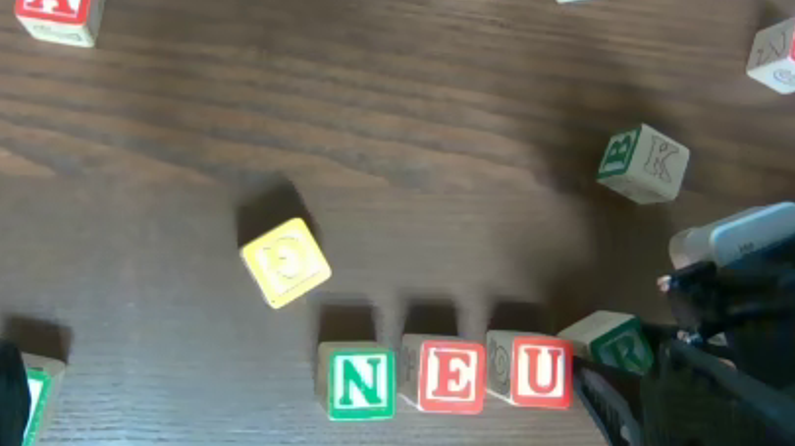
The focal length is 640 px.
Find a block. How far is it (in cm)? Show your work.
Pixel: (283, 258)
Opposite edges: (269, 231), (303, 293)
Size in the image = √((303 − 269)² + (293 − 231)²) = 71 px
True size ≈ 3.1 cm
Distance from the camera = focal length × true size / size in the image = 640 × 3.1 / 71 = 27.9 cm
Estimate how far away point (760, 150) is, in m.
0.371
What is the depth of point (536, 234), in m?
0.335
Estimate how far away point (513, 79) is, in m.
0.347
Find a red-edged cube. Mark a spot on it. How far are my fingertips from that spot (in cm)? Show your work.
Where the fingertips would meet: pixel (324, 378), depth ≈ 9.5 cm
Red-edged cube: pixel (440, 360), depth ≈ 28.5 cm
Ahead = object depth − fingertip depth = 28.5 − 9.5 = 19.0 cm
Right of the fingertips ≈ 5.0 cm
Down from the fingertips ≈ 5.9 cm
Straight-line distance = √(ahead² + right² + down²) = √(19.0² + 5.0² + 5.9²) = 20.5 cm
